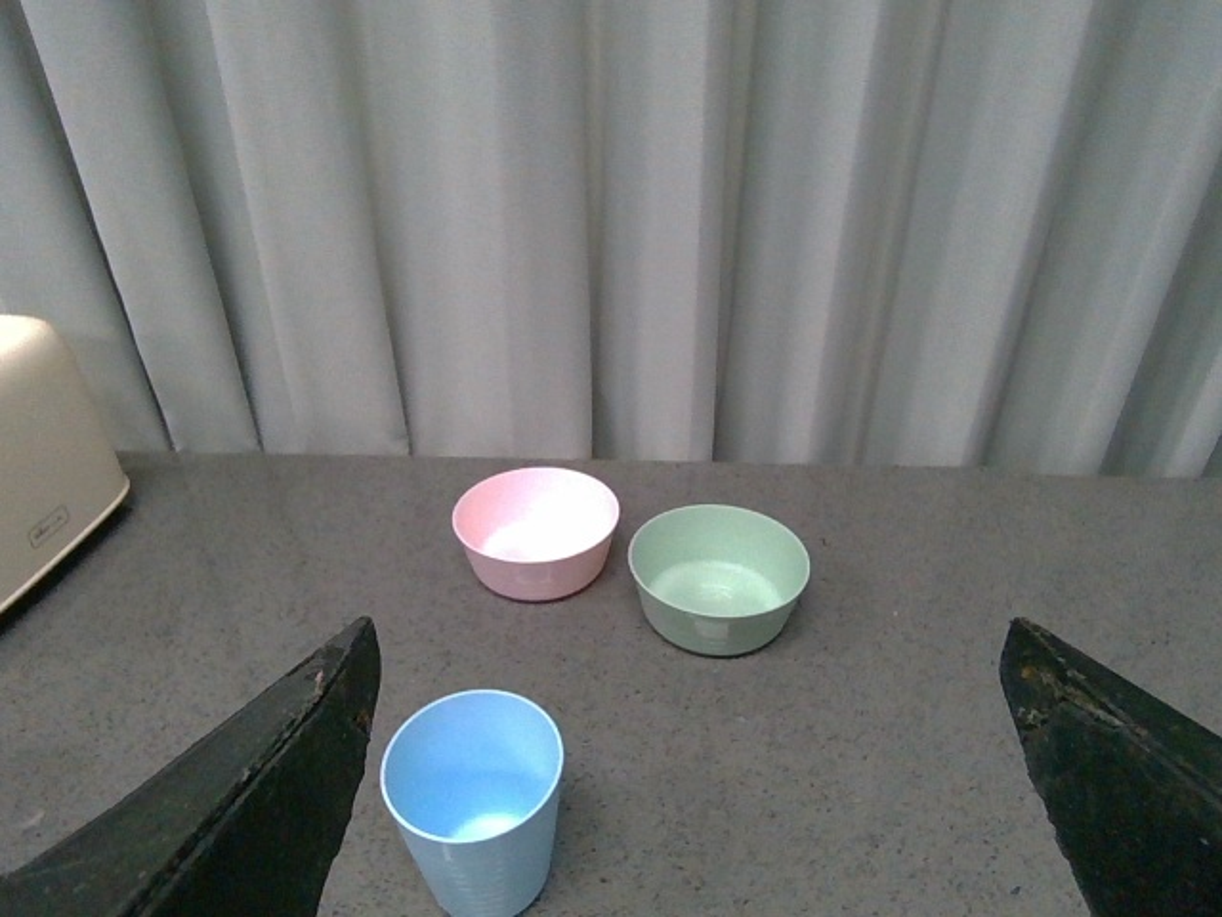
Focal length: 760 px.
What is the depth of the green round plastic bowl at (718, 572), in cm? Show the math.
Actual size ≈ 11.3 cm
Opposite edges: (636, 580), (806, 580)
Apparent size = 806 - 636 = 170 px
Depth = focal length × actual size / apparent size = 760 × 11.3 / 170 = 50.5 cm
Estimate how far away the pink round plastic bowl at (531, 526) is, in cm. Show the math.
Actual size ≈ 11.3 cm
Opposite edges: (455, 533), (611, 533)
Apparent size = 611 - 455 = 156 px
Depth = focal length × actual size / apparent size = 760 × 11.3 / 156 = 55.1 cm
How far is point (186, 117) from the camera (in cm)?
57.8
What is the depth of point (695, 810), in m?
0.39
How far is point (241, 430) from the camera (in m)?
0.71
